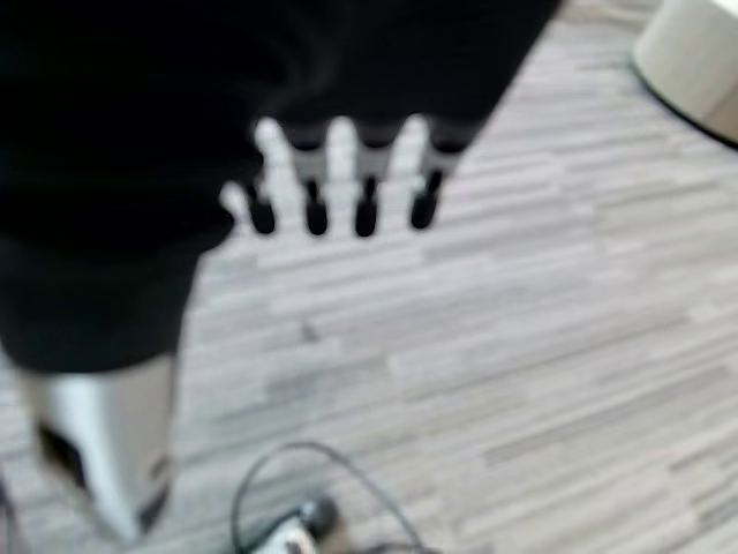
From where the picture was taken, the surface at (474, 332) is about 713 mm away.
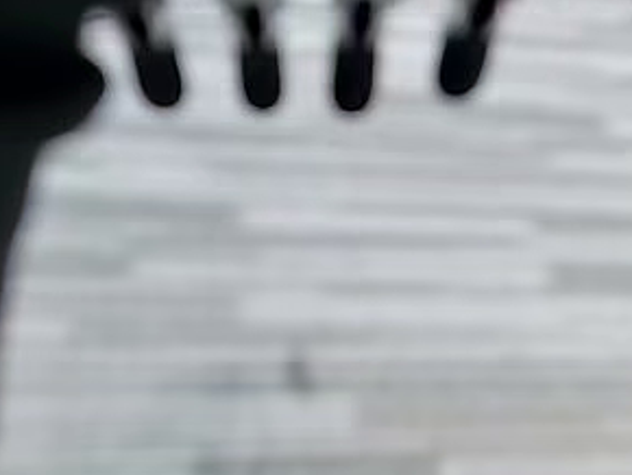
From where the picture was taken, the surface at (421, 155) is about 847 mm away.
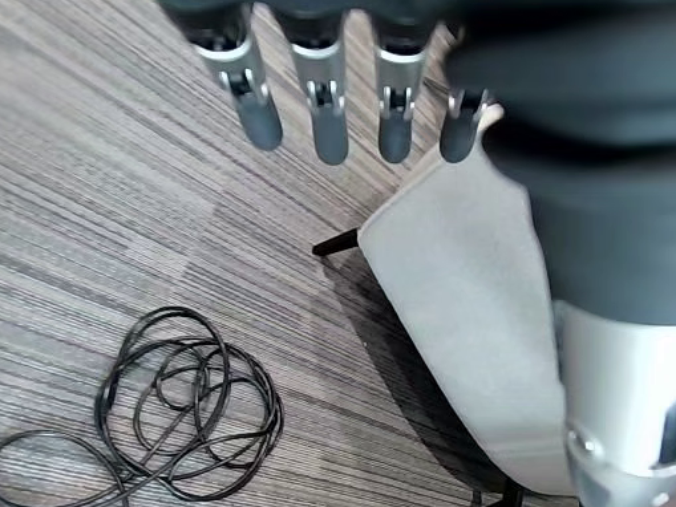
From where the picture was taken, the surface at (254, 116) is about 138 mm away.
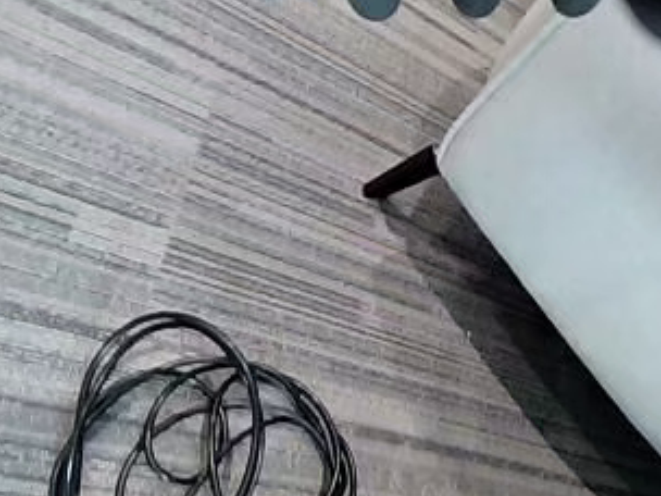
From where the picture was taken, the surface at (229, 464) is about 559 mm away.
